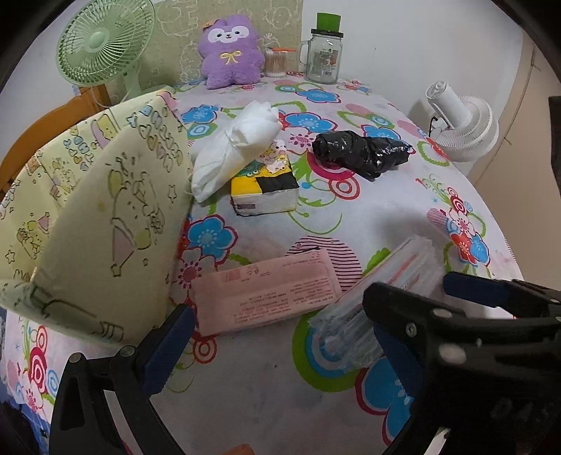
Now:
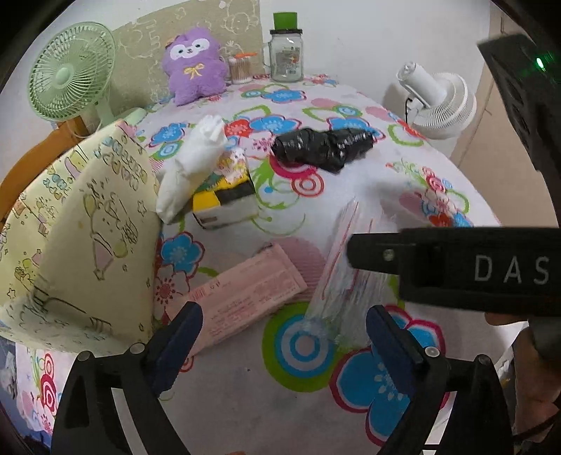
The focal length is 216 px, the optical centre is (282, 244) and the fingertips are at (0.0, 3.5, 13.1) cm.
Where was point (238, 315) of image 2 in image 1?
[269, 308]
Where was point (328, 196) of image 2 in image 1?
[363, 201]
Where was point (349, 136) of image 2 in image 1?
[387, 146]
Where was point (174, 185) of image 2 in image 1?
[221, 157]
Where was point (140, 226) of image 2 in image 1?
[167, 214]
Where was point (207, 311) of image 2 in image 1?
[237, 295]
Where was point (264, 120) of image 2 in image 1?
[300, 117]
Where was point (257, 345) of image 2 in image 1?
[287, 342]
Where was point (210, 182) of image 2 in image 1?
[251, 168]
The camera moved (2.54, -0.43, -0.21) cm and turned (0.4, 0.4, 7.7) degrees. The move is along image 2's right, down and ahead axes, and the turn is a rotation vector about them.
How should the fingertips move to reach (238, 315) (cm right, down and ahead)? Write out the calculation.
Match in image 1: (269, 308)
Lens distortion: too large to triangulate
Estimated depth ≈ 12.6 cm
Right of the camera ≈ -2.8 cm
Down from the camera ≈ 4.3 cm
From the fingertips = (right, down, depth) - fingertips = (-2.8, 4.3, 12.6) - (0.0, 3.5, 13.1) = (-2.8, 0.8, -0.5) cm
Would closing now pinch that exact spot? maybe
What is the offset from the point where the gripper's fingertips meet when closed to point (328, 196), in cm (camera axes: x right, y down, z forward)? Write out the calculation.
Match in image 1: (363, 201)
Lens distortion: too large to triangulate
Estimated depth ≈ 18.5 cm
Right of the camera = (x - centre x) × depth / focal length = (328 - 282) × 18.5 / 216 = 3.9 cm
Down from the camera = (y - centre y) × depth / focal length = (196 - 244) × 18.5 / 216 = -4.1 cm
From the fingertips = (right, down, depth) - fingertips = (3.9, -4.1, 18.5) - (0.0, 3.5, 13.1) = (3.9, -7.6, 5.4) cm
Would closing now pinch that exact spot? no
